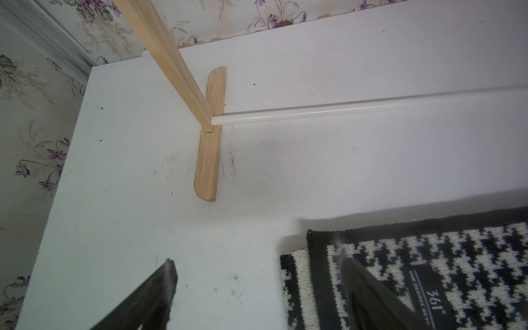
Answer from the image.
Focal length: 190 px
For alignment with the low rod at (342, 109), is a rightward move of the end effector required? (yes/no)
yes
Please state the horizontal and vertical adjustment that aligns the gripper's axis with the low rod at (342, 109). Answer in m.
The gripper should go 0.123 m to the right and 0.029 m up.
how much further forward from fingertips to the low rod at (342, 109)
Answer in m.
0.219 m in the pointing direction.
